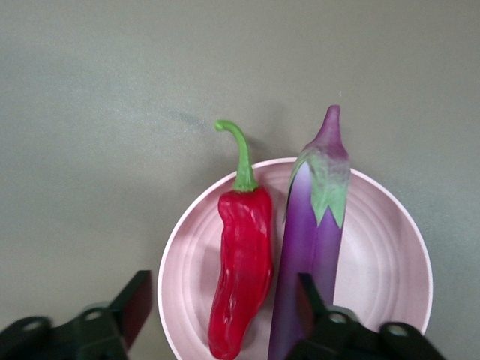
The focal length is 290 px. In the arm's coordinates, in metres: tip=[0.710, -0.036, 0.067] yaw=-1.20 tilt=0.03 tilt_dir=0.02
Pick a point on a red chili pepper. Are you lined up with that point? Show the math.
Red chili pepper: pixel (245, 208)
Where the gripper would land: (226, 274)
Offset right in the image: about 0.013 m
Offset up in the image: about 0.045 m
Image right, in the arm's axes = (cos(yaw), sin(yaw)) = (cos(-1.20), sin(-1.20)) = (0.362, -0.932)
Image up, in the arm's axes = (-sin(yaw), cos(yaw)) = (0.932, 0.362)
Move = offset right * image right + offset up * image up = 0.013 * (0.362, -0.932) + 0.045 * (0.932, 0.362) = (0.047, 0.004) m
Target = tip + move = (0.710, -0.036) + (0.047, 0.004) = (0.757, -0.032) m
Distance to move = sqrt(0.047^2 + 0.004^2) = 0.047 m
Lined up (within 0.02 m)? 0.047 >= 0.02, so no
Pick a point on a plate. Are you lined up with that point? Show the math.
Plate: pixel (384, 275)
Where the gripper would land: (226, 274)
Offset right in the image: about 0.121 m
Offset up in the image: about -0.015 m
Image right, in the arm's axes = (cos(yaw), sin(yaw)) = (cos(-1.20), sin(-1.20)) = (0.362, -0.932)
Image up, in the arm's axes = (-sin(yaw), cos(yaw)) = (0.932, 0.362)
Move = offset right * image right + offset up * image up = 0.121 * (0.362, -0.932) + (-0.015) * (0.932, 0.362) = (0.030, -0.118) m
Target = tip + move = (0.710, -0.036) + (0.030, -0.118) = (0.740, -0.154) m
Distance to move = sqrt(0.030^2 + (-0.118)^2) = 0.122 m
Lined up (within 0.02 m)? 0.122 >= 0.02, so no
